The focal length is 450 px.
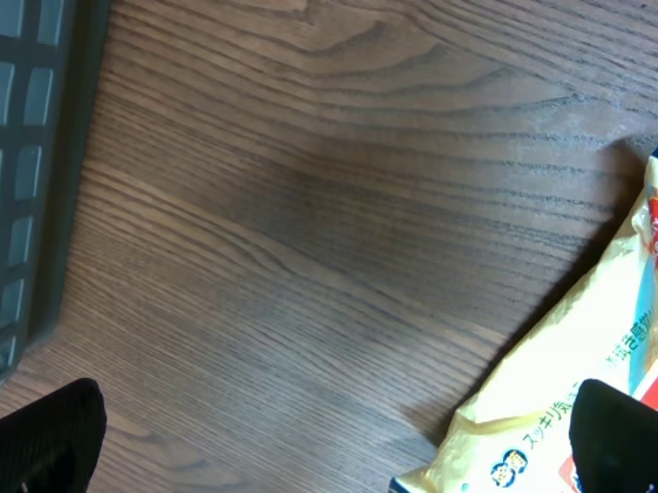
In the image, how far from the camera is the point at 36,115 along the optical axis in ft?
0.663

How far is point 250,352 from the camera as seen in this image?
0.268 m

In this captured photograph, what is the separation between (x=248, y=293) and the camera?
25.9cm

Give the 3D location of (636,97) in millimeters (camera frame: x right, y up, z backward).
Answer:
(136, 66, -194)

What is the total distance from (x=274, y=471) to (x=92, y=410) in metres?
0.229

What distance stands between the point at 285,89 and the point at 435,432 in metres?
0.205

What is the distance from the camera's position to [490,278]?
22.6 cm

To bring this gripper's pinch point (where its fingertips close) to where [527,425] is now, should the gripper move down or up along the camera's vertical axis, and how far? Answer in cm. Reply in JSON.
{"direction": "down", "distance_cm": 5.5}

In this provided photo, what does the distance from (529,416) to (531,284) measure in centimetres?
6.7

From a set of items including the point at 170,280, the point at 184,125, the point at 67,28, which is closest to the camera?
the point at 67,28

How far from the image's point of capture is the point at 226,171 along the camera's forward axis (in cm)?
24.5

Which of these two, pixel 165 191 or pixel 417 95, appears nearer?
pixel 417 95

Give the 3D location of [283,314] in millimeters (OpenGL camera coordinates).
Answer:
(-26, -39, -257)

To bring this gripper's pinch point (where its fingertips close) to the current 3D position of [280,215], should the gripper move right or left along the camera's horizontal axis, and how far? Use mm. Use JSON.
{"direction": "left", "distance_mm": 26}

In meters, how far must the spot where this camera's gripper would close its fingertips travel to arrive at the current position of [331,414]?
0.182

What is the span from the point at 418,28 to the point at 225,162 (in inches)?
4.69

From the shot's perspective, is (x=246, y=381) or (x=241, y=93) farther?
(x=246, y=381)

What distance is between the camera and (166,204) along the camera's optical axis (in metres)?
0.257

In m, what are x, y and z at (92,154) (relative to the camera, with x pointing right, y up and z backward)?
(-0.139, 0.054, -0.260)

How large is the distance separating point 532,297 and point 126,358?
24.8 centimetres

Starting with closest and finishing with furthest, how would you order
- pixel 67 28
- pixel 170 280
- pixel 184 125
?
pixel 67 28
pixel 184 125
pixel 170 280

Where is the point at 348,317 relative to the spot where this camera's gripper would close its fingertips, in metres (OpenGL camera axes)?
(0.012, -0.005, -0.153)

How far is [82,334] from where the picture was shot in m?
0.293

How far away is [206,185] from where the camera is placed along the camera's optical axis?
0.249 metres

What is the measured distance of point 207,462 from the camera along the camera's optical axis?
29.4cm

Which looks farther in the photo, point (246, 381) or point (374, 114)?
point (246, 381)

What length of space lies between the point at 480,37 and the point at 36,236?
24.3 cm
